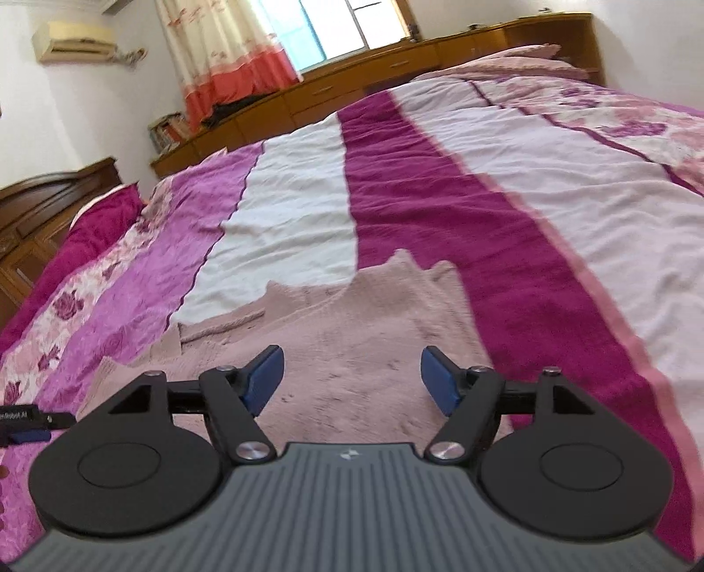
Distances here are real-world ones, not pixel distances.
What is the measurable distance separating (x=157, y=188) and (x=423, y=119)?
1117mm

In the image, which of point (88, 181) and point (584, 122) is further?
point (88, 181)

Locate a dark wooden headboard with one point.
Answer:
(40, 207)

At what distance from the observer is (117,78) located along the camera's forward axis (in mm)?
1846

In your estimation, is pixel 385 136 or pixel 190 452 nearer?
pixel 190 452

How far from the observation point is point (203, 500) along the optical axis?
4.0 cm

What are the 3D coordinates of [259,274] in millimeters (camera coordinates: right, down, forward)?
(-120, 1, 423)

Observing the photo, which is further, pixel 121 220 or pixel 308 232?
pixel 121 220

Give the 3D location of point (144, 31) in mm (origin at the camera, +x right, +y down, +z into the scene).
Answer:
(-1857, -2179, 1883)

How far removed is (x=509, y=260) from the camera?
0.25 metres

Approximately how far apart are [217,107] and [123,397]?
2.55 meters

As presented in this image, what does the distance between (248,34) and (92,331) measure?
247.3 cm

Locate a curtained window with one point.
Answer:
[326, 27]

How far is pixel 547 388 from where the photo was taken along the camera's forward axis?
75 mm

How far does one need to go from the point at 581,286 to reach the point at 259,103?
2.38 meters

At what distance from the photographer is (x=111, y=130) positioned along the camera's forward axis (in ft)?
5.79

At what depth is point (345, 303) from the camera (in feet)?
0.92

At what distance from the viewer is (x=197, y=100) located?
2.14m

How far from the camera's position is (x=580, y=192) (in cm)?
27.2
